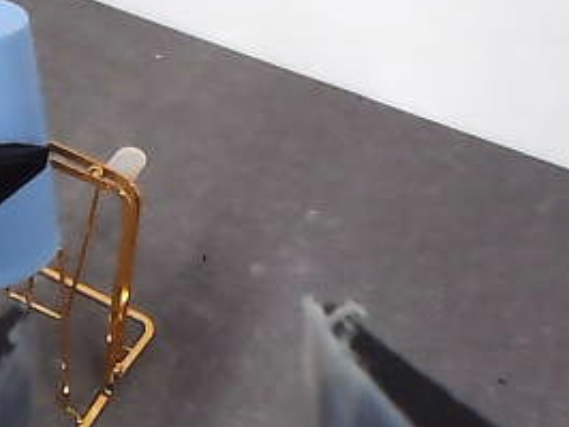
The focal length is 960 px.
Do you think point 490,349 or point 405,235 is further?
point 405,235

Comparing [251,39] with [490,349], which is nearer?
[490,349]

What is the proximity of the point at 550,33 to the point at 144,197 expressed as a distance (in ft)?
1.210

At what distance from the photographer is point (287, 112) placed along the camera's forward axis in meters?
0.866

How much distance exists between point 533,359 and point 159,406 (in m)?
0.272

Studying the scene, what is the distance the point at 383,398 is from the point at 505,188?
0.770 m

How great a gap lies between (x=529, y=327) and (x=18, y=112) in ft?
1.578

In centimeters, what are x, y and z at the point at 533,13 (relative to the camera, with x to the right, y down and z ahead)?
(20.7, -16.8, 82.0)

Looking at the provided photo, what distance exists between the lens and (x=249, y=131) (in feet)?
2.736

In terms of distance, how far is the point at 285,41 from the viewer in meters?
0.907

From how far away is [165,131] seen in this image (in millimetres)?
808

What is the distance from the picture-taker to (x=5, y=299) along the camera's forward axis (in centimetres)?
63.6

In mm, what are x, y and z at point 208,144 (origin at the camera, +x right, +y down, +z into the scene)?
(-64, -59, 809)

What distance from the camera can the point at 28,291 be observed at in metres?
0.596

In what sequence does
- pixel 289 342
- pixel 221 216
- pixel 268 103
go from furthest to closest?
pixel 268 103
pixel 221 216
pixel 289 342

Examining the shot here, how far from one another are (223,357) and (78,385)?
3.91 inches

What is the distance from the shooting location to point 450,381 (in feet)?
2.219

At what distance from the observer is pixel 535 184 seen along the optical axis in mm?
866

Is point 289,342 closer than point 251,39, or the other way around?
point 289,342

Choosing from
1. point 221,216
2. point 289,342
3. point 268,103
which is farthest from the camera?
point 268,103

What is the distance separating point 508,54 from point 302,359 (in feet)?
1.154

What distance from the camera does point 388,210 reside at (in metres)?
0.796

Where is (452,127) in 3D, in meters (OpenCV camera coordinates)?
(0.154, -0.081, 0.905)
